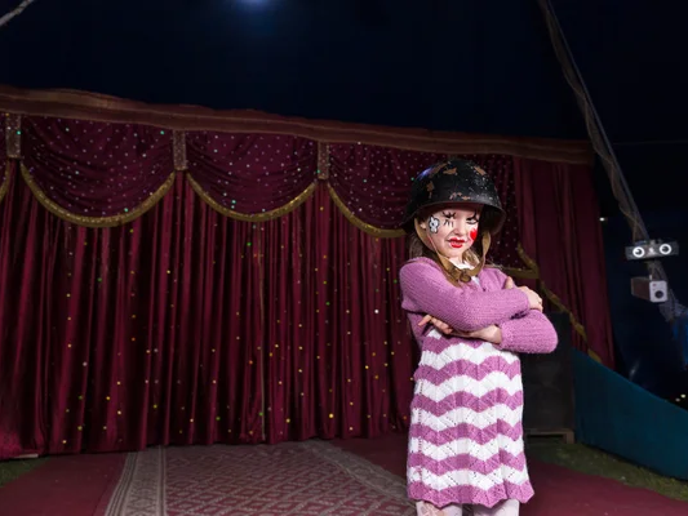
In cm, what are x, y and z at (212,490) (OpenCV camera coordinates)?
(-66, 116, 265)

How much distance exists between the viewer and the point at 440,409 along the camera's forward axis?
44.2 inches

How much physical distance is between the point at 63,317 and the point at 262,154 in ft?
6.24

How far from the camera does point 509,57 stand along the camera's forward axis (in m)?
3.78

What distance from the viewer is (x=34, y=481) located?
2.92 meters

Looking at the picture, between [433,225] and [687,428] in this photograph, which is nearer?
[433,225]

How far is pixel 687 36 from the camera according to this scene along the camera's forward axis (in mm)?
3331

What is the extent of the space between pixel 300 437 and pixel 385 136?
261 cm

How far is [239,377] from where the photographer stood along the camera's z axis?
13.3ft

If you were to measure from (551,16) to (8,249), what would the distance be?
398 cm

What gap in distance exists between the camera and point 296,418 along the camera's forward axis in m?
4.13

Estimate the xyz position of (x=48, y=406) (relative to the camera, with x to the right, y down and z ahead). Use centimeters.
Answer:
(-203, 102, 365)

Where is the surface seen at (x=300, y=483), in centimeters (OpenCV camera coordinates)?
(-23, 119, 281)

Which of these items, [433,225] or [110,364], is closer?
[433,225]

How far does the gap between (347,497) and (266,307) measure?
6.50 ft

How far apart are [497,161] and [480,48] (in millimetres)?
1371

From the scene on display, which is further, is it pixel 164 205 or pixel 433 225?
pixel 164 205

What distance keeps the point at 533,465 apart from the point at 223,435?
7.17 feet

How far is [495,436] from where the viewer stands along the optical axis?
3.58ft

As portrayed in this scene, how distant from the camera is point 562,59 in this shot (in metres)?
3.71

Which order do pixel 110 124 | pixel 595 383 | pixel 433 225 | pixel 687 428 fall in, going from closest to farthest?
pixel 433 225
pixel 687 428
pixel 595 383
pixel 110 124

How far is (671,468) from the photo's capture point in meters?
2.66

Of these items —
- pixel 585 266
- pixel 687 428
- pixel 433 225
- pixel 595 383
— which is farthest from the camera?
pixel 585 266
